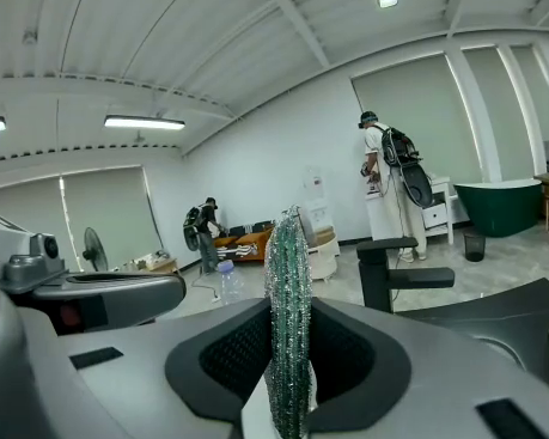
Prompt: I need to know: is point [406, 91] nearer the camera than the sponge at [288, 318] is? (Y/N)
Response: N

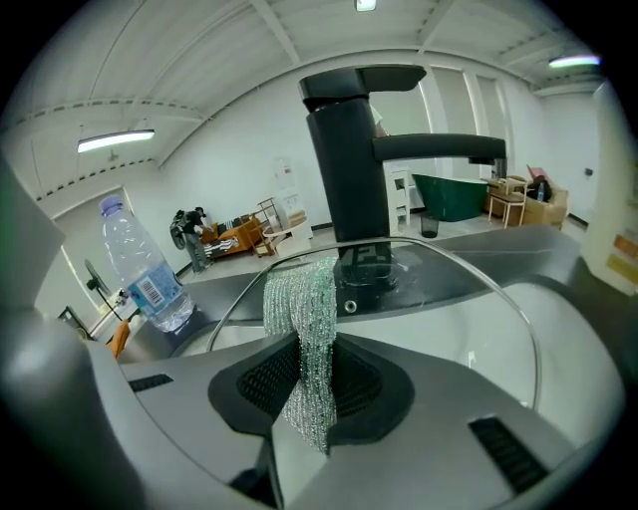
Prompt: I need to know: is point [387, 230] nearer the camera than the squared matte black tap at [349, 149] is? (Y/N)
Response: N

